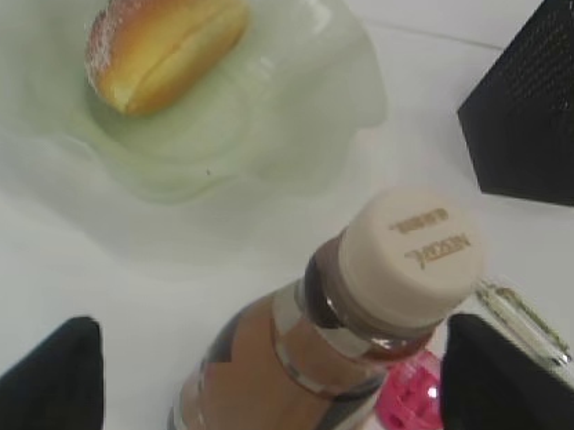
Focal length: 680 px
### I'm teleoperating. How do I nudge the gripper in its own frame to get to the sugar-dusted bread?
The sugar-dusted bread is 47mm left, 30mm up and 241mm forward.

### What is the separation between the fingertips and the bottle near <280, 394>?
About 76mm.

